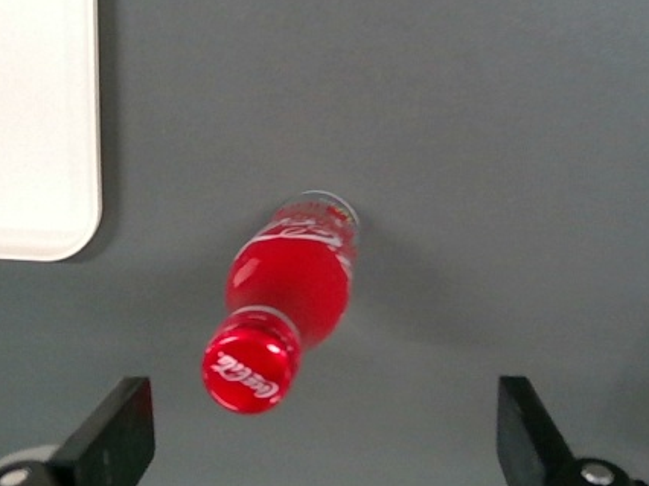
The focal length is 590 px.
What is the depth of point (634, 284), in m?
0.360
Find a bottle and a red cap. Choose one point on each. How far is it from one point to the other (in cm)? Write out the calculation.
Bottle: pixel (290, 278), depth ≈ 23.7 cm
Red cap: pixel (252, 354), depth ≈ 18.9 cm
Gap in the image plane ≈ 1.9 cm
Depth gap = 23.7 - 18.9 = 4.8 cm
Total distance = √(gap in the image plane² + depth gap²) = √(1.9² + 4.8²) = 5.2 cm
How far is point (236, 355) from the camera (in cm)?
18.9
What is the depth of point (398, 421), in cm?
37.5
